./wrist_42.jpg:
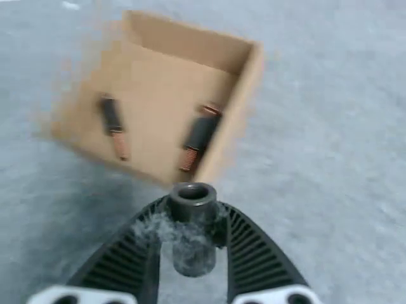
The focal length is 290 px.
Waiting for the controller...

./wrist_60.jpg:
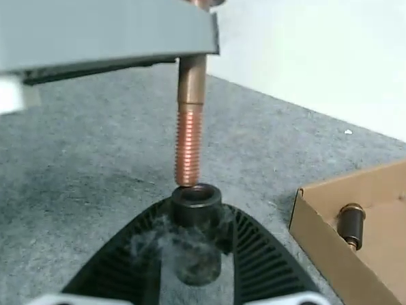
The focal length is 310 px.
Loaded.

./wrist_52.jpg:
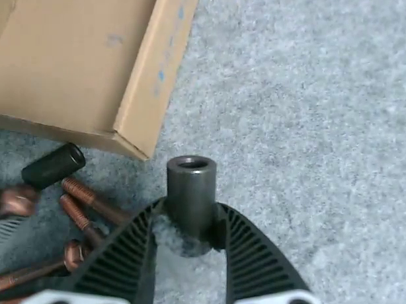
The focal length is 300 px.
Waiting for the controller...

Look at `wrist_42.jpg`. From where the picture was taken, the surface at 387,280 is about 8.6 inches away.
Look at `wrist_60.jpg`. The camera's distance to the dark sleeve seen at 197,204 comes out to 4.2 inches.
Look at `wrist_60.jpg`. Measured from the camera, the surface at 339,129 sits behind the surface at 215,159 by 2.8 inches.
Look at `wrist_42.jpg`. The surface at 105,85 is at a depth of 11.7 inches.
